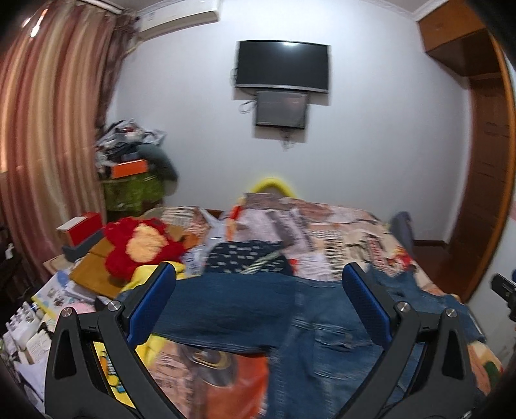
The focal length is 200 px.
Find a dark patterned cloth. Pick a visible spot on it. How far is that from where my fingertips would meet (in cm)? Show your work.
Where the fingertips would meet: pixel (258, 259), depth ≈ 13.1 cm
Dark patterned cloth: pixel (253, 256), depth ≈ 47.7 cm
Forward = object depth − fingertip depth = 47.7 − 13.1 = 34.6 cm
Right of the fingertips ≈ -1.1 cm
Down from the fingertips ≈ 8.5 cm
Total distance = √(forward² + right² + down²) = √(34.6² + (-1.1)² + 8.5²) = 35.6 cm
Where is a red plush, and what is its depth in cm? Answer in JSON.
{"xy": [140, 242], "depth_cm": 53.2}
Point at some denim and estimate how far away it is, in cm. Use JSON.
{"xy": [316, 344], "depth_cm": 29.1}
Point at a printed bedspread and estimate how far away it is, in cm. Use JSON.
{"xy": [199, 373], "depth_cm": 24.2}
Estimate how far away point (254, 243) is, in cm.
52.1
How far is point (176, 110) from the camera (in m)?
1.463
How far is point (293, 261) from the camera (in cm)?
60.3
